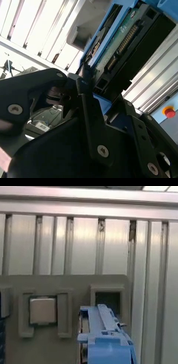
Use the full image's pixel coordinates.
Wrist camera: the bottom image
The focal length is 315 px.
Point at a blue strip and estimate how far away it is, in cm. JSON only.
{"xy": [0, 336], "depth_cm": 37.8}
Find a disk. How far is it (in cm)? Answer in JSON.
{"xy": [109, 360], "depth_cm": 12.5}
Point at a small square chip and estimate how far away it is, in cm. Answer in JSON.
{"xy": [41, 311], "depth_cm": 38.1}
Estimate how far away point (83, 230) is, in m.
0.401
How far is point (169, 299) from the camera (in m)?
0.393
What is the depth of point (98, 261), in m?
0.401
